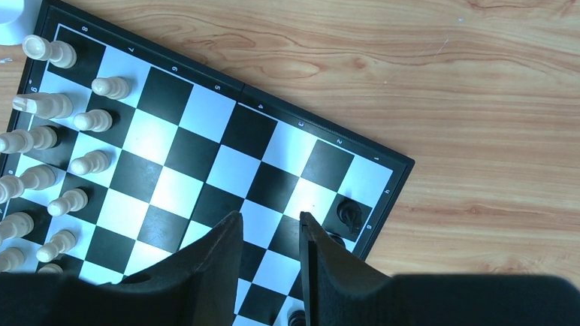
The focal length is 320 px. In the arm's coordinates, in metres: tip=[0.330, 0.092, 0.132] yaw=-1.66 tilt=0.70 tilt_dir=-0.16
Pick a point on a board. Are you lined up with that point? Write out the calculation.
Board: pixel (216, 150)
Going straight down, the gripper lands at: (268, 181)
Error right in the image ≈ -0.038 m
Error up in the image ≈ 0.024 m
Image right, in the arm's axes = (cos(yaw), sin(yaw)) = (cos(-1.66), sin(-1.66)) = (-0.089, -0.996)
Image up, in the arm's axes = (-sin(yaw), cos(yaw)) = (0.996, -0.089)
Move = error right × image right + error up × image up = -0.038 × (-0.089, -0.996) + 0.024 × (0.996, -0.089) = (0.027, 0.036) m
New position = tip + move = (0.330, 0.092) + (0.027, 0.036) = (0.357, 0.128) m
Distance to move = √(0.027² + 0.036²) = 0.045 m
Lined up (within 0.02 m)? 0.045 ≥ 0.02, so no
